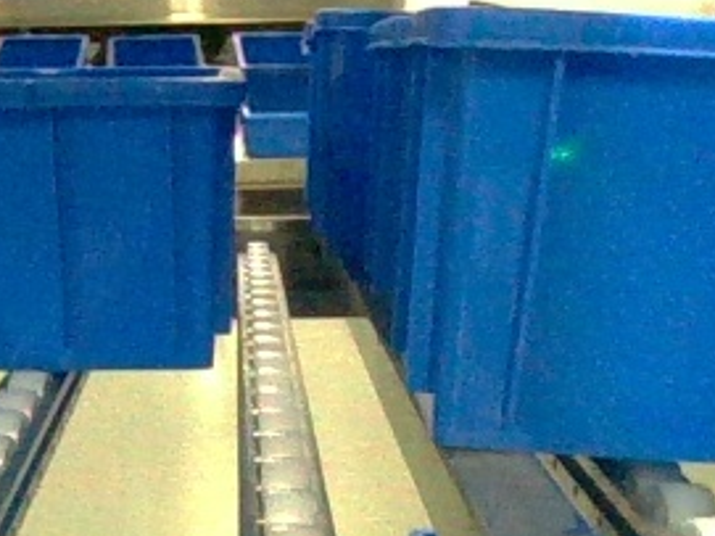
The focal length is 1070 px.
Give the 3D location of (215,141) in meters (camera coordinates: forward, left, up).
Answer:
(0.601, 0.080, 0.070)

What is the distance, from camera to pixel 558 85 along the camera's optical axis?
39.5 centimetres

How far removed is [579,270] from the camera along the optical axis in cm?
42.1

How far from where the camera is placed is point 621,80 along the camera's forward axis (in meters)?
0.401

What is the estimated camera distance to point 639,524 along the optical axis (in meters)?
0.463

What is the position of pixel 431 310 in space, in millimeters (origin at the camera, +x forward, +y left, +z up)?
(443, -29, -18)

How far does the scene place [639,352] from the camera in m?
0.431

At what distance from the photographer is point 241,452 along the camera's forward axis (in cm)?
54.4

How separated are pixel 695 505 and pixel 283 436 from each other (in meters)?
0.191

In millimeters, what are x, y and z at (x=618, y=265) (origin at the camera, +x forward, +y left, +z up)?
(421, -98, 0)

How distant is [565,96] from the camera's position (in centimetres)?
40.1

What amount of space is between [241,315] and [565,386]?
1.441 ft

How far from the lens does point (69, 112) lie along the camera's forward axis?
58.3 centimetres

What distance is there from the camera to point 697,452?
44.2 cm
